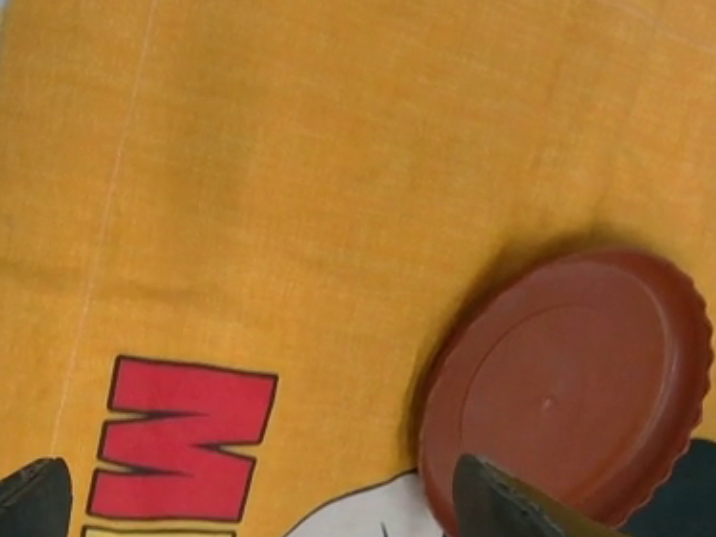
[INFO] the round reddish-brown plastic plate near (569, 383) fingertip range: 0.29 meters
